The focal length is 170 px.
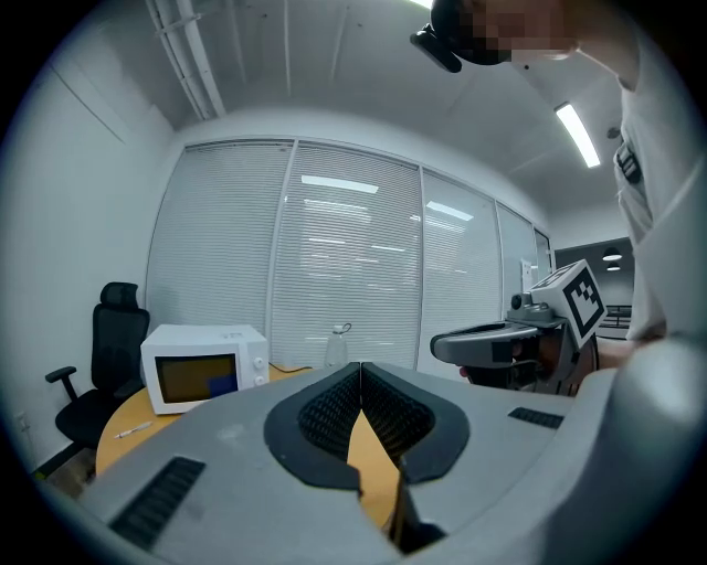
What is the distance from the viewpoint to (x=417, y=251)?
1.234 meters

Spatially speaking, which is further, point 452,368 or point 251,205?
point 452,368

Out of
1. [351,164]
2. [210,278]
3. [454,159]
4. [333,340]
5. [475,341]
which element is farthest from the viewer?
[454,159]

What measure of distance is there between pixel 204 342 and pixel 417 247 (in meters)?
1.350

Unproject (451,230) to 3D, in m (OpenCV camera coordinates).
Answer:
(0.854, -0.463, 1.331)

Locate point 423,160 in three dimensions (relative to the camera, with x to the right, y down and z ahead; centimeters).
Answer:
(65.3, -116.5, 132.2)

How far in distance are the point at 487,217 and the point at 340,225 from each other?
1618mm

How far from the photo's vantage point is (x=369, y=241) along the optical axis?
1158 mm

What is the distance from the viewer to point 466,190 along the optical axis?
143.6 cm

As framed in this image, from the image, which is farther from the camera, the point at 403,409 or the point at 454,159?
the point at 454,159

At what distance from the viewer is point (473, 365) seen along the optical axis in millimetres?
130

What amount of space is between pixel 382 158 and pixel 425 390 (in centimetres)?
162.7

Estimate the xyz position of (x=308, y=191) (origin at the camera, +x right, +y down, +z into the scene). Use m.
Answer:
(-0.332, -0.648, 1.083)

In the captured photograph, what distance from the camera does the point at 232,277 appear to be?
3.093 ft

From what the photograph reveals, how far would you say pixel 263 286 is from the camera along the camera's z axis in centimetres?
98.5

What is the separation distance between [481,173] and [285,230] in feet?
7.404

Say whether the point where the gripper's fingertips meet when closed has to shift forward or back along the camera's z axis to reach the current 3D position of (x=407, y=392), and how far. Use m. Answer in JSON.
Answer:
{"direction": "back", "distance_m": 0.043}

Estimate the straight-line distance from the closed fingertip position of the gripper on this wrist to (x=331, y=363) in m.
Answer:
0.528

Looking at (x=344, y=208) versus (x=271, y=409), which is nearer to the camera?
(x=271, y=409)

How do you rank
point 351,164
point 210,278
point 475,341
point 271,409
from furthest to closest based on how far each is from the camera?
point 351,164 → point 210,278 → point 475,341 → point 271,409

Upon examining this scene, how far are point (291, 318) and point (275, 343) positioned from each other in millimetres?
197

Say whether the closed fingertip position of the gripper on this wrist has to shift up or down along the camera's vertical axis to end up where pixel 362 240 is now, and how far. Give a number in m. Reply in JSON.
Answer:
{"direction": "up", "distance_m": 0.348}

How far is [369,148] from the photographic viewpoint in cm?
117.6

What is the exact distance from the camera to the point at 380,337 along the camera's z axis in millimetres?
1133

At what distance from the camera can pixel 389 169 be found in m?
1.238

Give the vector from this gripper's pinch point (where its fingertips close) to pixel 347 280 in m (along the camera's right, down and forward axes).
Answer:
(-0.060, -0.061, 0.997)

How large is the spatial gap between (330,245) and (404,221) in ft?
2.005
